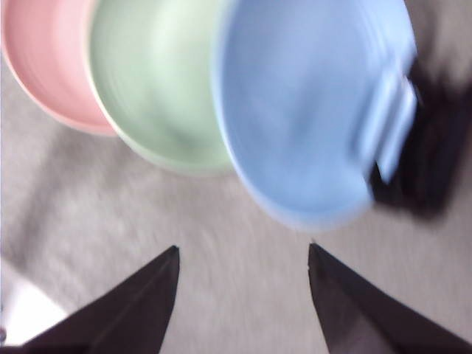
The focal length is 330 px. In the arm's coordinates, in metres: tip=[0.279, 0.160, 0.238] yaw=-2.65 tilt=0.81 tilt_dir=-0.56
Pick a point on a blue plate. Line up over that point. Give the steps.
Blue plate: at (315, 99)
Where the gripper would land: (346, 272)
Gap right in the picture ≈ 0.001 m
Gap up in the picture ≈ 0.130 m
Picture right, in the arm's axes = (cos(yaw), sin(yaw)) = (cos(-2.65), sin(-2.65)) = (-0.882, -0.472)
Picture up, in the arm's axes = (-sin(yaw), cos(yaw)) = (0.472, -0.882)
Move = gap right * picture right + gap up * picture up = 0.001 * (-0.882, -0.472) + 0.130 * (0.472, -0.882) = (0.060, -0.115) m
New position = tip + move = (0.279, 0.160) + (0.060, -0.115) = (0.339, 0.045) m
Distance to move = sqrt(0.060^2 + (-0.115)^2) = 0.130 m
Lined up before the move (within 0.02 m)? 0.130 >= 0.02, so no
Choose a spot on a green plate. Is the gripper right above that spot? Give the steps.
Green plate: at (148, 49)
Where the gripper would land: (346, 272)
Gap right in the picture ≈ -0.145 m
Gap up in the picture ≈ 0.200 m
Picture right, in the arm's axes = (cos(yaw), sin(yaw)) = (cos(-2.65), sin(-2.65)) = (-0.882, -0.472)
Picture up, in the arm's axes = (-sin(yaw), cos(yaw)) = (0.472, -0.882)
Move = gap right * picture right + gap up * picture up = -0.145 * (-0.882, -0.472) + 0.200 * (0.472, -0.882) = (0.222, -0.108) m
New position = tip + move = (0.279, 0.160) + (0.222, -0.108) = (0.501, 0.052) m
Distance to move = sqrt(0.222^2 + (-0.108)^2) = 0.247 m
Lined up (within 0.02 m)? 0.247 >= 0.02, so no
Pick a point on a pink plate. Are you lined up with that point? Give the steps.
Pink plate: at (41, 29)
Where the gripper would land: (346, 272)
Gap right in the picture ≈ -0.281 m
Gap up in the picture ≈ 0.254 m
Picture right, in the arm's axes = (cos(yaw), sin(yaw)) = (cos(-2.65), sin(-2.65)) = (-0.882, -0.472)
Picture up, in the arm's axes = (-sin(yaw), cos(yaw)) = (0.472, -0.882)
Move = gap right * picture right + gap up * picture up = -0.281 * (-0.882, -0.472) + 0.254 * (0.472, -0.882) = (0.368, -0.091) m
New position = tip + move = (0.279, 0.160) + (0.368, -0.091) = (0.647, 0.069) m
Distance to move = sqrt(0.368^2 + (-0.091)^2) = 0.379 m
Lined up (within 0.02 m)? 0.379 >= 0.02, so no
